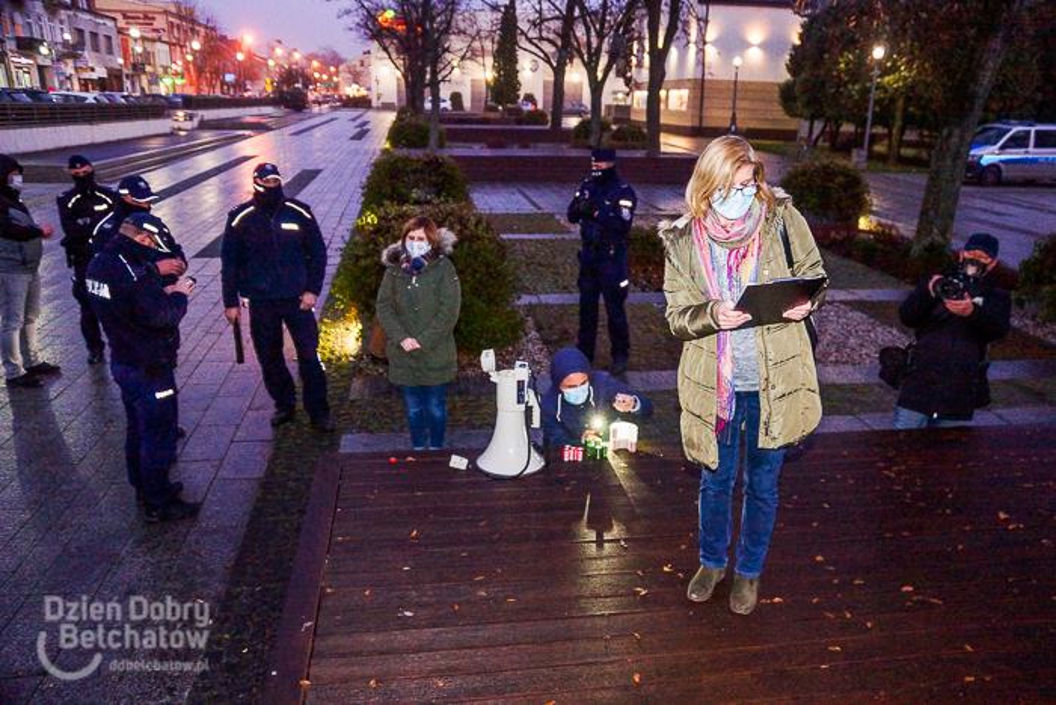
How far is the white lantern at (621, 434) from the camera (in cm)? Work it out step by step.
Edge pixels: (623, 421), (623, 449)
Actual size: about 19.1 cm
Size in the image = 449 - 421 = 28 px
Focal length: about 740 px
Distance from the camera = focal length * actual size / size in the image = 740 * 19.1 / 28 = 504.8 cm
